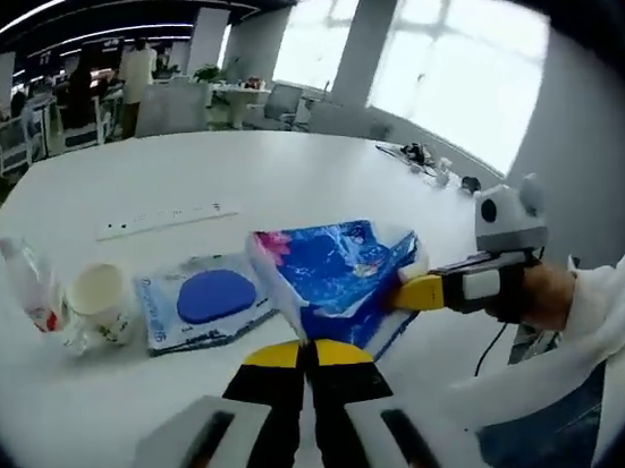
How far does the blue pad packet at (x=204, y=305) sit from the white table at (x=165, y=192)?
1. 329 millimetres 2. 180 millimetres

1

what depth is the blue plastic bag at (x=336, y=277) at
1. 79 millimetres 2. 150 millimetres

2

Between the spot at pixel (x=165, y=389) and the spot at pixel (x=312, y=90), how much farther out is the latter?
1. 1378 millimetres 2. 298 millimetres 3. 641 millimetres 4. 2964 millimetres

4

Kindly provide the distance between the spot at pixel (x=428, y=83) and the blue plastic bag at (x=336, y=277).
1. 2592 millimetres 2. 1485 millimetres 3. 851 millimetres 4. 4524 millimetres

1

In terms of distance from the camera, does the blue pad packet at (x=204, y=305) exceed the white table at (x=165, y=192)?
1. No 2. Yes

1

